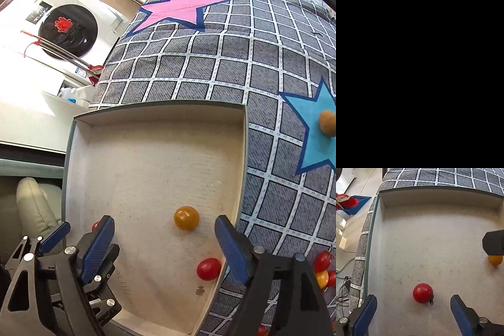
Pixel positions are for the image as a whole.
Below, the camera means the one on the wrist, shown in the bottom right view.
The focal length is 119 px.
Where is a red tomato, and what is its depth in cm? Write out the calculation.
Position in the image: (423, 293)
Endpoints: (412, 292), (433, 294)
Span in the image = √((433 - 412)² + (294 - 292)²) = 21 px
Physical span ≈ 2.4 cm
Depth = focal length × physical span / span in the image = 119 × 2.4 / 21 = 13.6 cm
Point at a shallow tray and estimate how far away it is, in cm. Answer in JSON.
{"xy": [381, 233], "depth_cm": 17.0}
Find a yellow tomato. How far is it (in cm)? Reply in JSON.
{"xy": [495, 260], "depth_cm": 12.8}
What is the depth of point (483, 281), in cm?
13.9
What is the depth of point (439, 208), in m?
0.17
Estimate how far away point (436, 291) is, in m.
0.14
